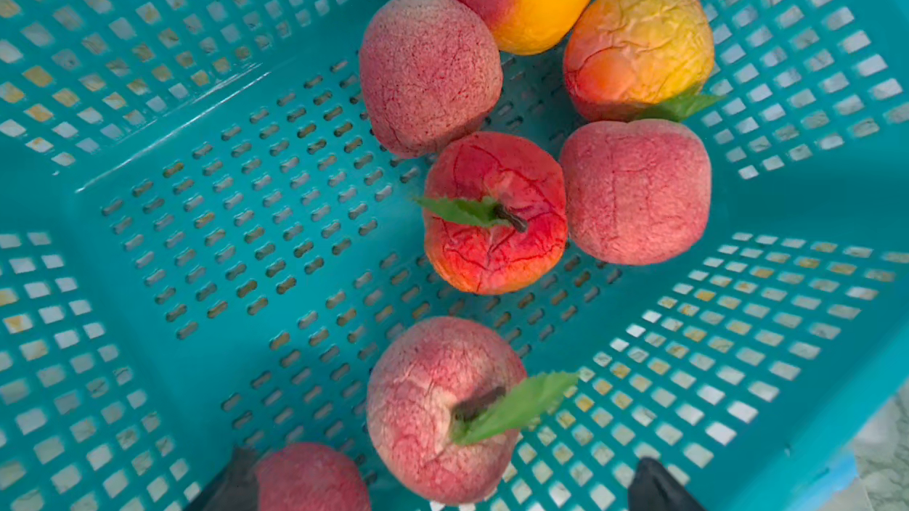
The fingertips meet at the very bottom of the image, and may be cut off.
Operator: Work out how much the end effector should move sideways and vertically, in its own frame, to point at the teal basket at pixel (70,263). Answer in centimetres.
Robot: The alignment correction needed for the teal basket at pixel (70,263) in the gripper frame is 15.8 cm to the left and 2.7 cm down.
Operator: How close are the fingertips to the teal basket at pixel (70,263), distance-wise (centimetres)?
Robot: 19.8 cm from the fingertips.
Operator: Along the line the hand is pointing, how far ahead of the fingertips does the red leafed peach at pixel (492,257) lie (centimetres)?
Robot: About 10.4 cm, forward only.
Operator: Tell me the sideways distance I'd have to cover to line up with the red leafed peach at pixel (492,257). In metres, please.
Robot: 0.023 m to the right to line up with the red leafed peach at pixel (492,257).
